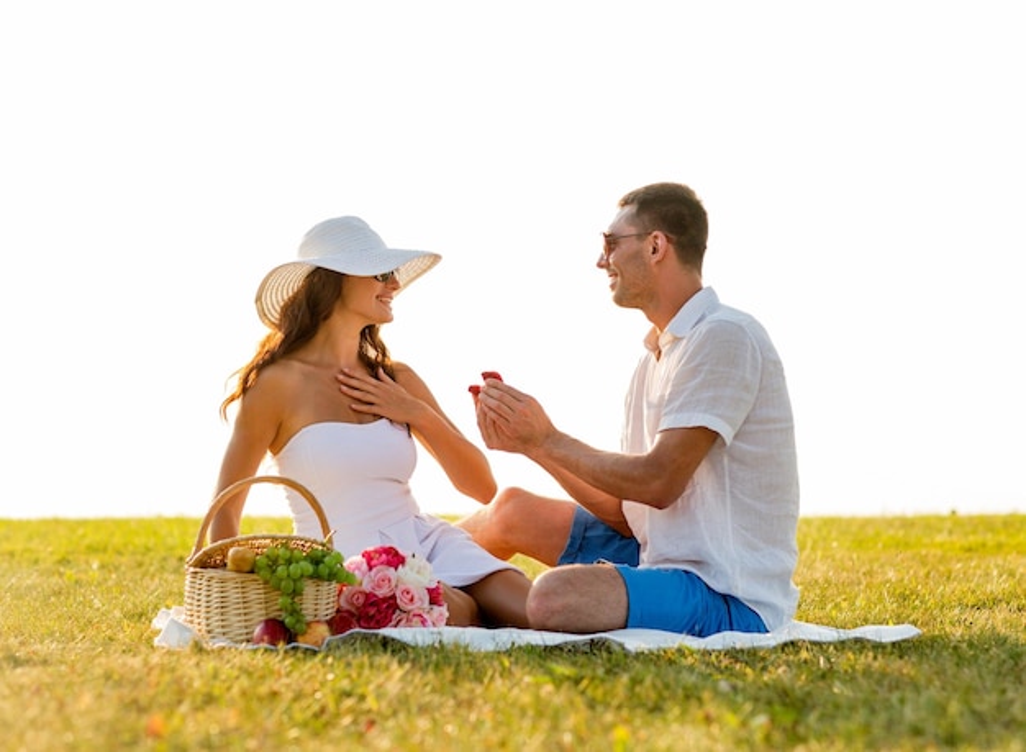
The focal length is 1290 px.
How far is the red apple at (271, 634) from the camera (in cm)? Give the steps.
Endpoints: (252, 636), (291, 637)
Actual span ≈ 16.2 cm
Apparent span = √((291 − 252)² + (637 − 636)²) = 39 px
Distance = focal length × actual span / apparent span = 1290 × 16.2 / 39 = 535.8 cm
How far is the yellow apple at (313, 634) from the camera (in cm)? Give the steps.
Endpoints: (297, 636), (330, 636)
Actual span ≈ 13.5 cm
Apparent span = 330 − 297 = 33 px
Distance = focal length × actual span / apparent span = 1290 × 13.5 / 33 = 527.7 cm
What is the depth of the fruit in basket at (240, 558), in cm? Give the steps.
Endpoints: (225, 559), (255, 559)
Actual span ≈ 12.7 cm
Apparent span = 255 − 225 = 30 px
Distance = focal length × actual span / apparent span = 1290 × 12.7 / 30 = 546.1 cm
